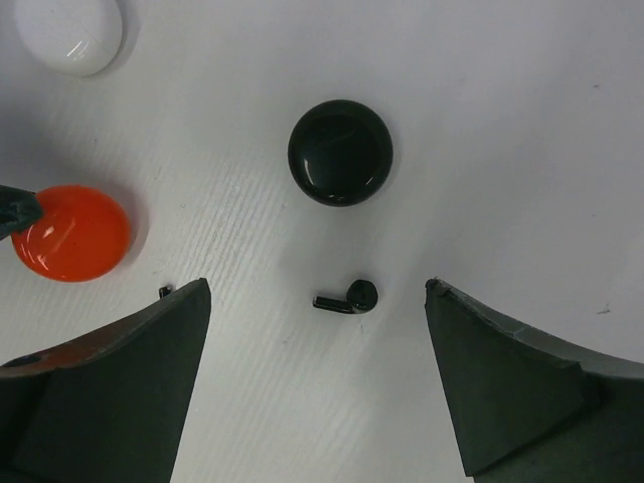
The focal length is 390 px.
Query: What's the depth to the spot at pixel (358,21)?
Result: I'd say 18.9 centimeters.
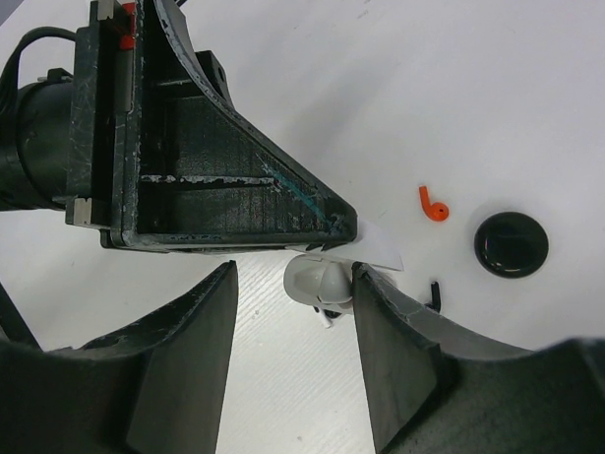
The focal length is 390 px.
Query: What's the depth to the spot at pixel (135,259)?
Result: I'd say 36.3 centimeters.
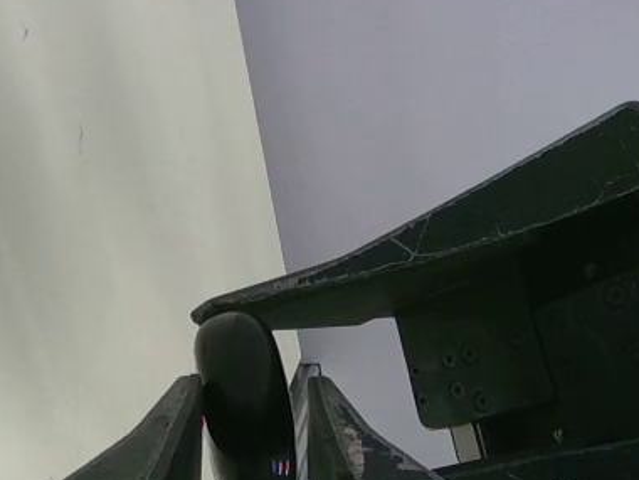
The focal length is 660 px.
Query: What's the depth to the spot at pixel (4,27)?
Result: I'd say 28.9 centimeters.
